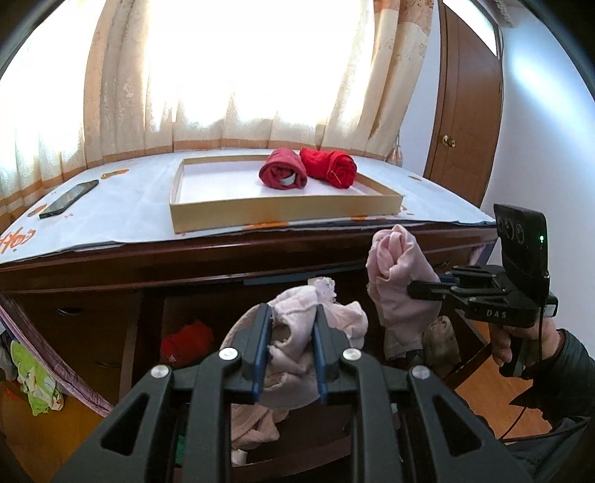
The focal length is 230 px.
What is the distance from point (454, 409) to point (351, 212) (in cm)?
24.5

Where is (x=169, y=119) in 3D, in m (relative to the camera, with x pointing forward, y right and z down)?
(0.534, -0.373, -0.412)

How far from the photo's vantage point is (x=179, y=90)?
0.483m

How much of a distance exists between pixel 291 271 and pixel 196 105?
0.615 m

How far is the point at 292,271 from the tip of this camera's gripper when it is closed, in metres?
0.134

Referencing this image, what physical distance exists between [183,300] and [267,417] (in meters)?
0.230

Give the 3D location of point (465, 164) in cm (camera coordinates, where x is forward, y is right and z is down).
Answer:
(104.7, 111.0, -57.1)

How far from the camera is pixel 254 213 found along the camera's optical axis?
0.723 ft

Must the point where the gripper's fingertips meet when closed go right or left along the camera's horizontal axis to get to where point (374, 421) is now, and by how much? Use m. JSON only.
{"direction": "right", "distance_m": 0.023}

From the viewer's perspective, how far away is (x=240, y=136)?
2.145 ft

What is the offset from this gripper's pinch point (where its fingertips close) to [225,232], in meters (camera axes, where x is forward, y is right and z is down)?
(0.078, -0.061, -0.056)

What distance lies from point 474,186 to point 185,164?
1.752m

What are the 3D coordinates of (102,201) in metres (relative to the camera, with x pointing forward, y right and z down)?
(0.262, -0.299, -0.085)

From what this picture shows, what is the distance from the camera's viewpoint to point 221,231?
20.8 cm

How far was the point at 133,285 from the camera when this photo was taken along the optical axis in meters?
0.205

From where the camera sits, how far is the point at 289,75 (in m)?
0.561

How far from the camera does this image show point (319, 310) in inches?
4.40

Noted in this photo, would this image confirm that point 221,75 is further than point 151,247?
Yes

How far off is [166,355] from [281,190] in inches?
10.75

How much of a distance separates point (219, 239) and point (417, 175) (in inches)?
28.97

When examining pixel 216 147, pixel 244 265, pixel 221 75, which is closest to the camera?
pixel 244 265

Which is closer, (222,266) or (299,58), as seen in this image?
(222,266)

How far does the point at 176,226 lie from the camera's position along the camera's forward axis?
0.197 meters

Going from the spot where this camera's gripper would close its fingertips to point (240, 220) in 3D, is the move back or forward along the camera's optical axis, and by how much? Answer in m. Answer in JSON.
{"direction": "forward", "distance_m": 0.088}

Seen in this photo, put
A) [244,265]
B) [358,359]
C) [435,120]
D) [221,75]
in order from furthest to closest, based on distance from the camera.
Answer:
[435,120] → [221,75] → [244,265] → [358,359]

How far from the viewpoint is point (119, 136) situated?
491mm

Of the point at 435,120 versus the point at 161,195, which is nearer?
the point at 161,195
